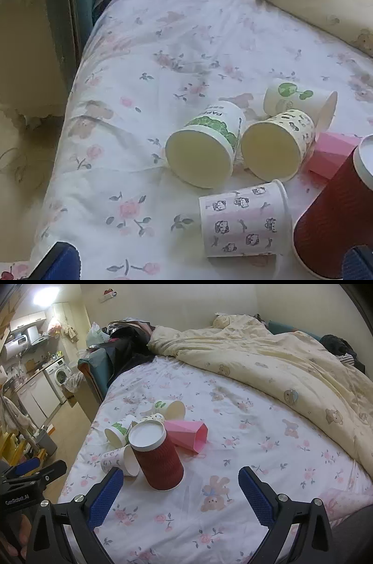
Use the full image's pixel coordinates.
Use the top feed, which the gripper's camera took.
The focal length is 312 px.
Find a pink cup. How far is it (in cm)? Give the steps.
Position in the image: (329, 155)
Endpoints: (319, 179), (342, 133)
Size in pixels = sqrt((342 - 319)^2 + (179 - 133)^2) = 51 px
Real size ≈ 5.8 cm
Depth = focal length * real size / size in pixels = 312 * 5.8 / 51 = 35.5 cm
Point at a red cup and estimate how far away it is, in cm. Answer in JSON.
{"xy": [352, 207], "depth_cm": 21.7}
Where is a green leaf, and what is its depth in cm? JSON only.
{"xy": [301, 101], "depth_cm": 36.3}
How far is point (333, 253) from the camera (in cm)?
24.9
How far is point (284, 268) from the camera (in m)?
0.27
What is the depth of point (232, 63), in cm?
49.8
